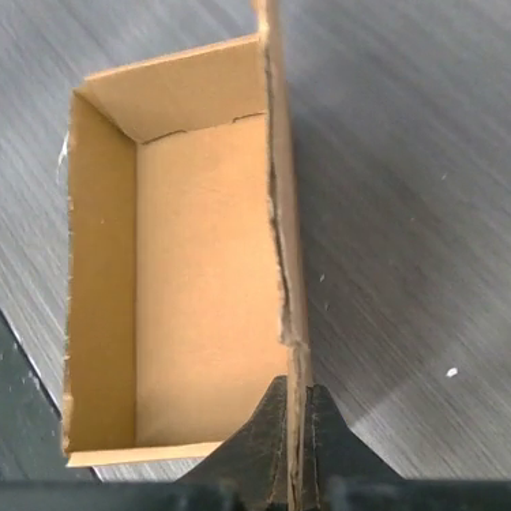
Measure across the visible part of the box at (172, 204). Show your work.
Physical span ≈ 17.9 cm
Endpoints: (163, 57), (190, 456)
Span in the image = √((190 - 163)² + (456 - 57)²) = 400 px
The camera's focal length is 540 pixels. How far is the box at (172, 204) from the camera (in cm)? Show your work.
Distance = focal length · physical span / span in the image = 540 · 17.9 / 400 = 24.2 cm
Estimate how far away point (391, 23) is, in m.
0.28
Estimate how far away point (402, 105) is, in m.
0.27
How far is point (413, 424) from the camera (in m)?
0.25
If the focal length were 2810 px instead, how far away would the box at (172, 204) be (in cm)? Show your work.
Distance = focal length · physical span / span in the image = 2810 · 17.9 / 400 = 125.7 cm
